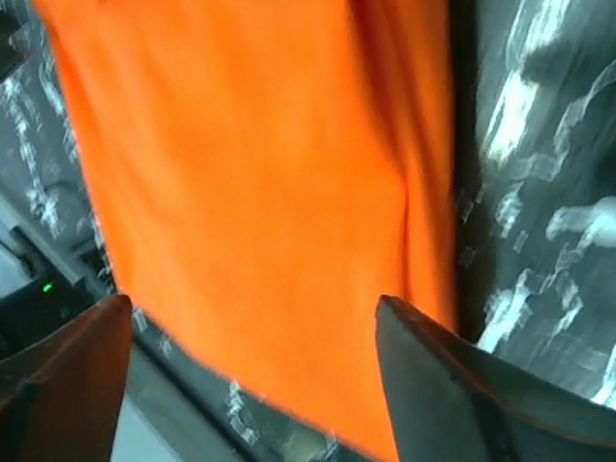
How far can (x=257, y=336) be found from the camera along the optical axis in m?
0.259

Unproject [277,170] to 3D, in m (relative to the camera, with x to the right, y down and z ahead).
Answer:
(-0.011, -0.021, 0.204)

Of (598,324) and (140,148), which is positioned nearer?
(598,324)

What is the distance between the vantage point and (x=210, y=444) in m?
0.473

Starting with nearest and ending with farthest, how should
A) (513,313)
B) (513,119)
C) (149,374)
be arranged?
1. (513,119)
2. (513,313)
3. (149,374)

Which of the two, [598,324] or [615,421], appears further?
[598,324]

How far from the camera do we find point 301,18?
0.512ft

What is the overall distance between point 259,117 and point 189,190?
62 mm

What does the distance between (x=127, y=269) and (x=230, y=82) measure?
18.8 centimetres

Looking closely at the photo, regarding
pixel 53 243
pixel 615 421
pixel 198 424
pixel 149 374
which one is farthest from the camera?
pixel 53 243

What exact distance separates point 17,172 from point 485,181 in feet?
1.581

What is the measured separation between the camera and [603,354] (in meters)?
0.177

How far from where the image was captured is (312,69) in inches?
6.45

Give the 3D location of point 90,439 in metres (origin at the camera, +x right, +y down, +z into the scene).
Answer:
(-0.041, 0.040, 0.110)

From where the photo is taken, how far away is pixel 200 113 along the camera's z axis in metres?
0.213

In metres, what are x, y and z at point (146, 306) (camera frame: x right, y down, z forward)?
(-0.095, 0.044, 0.345)

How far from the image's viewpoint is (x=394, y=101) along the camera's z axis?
16.2cm

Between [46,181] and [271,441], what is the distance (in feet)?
0.916

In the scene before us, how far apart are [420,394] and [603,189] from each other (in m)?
0.079

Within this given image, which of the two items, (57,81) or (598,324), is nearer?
(598,324)

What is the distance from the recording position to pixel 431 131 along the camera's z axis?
16.5 centimetres

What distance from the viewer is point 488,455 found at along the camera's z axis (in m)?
0.080

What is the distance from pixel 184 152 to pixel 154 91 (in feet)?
0.085
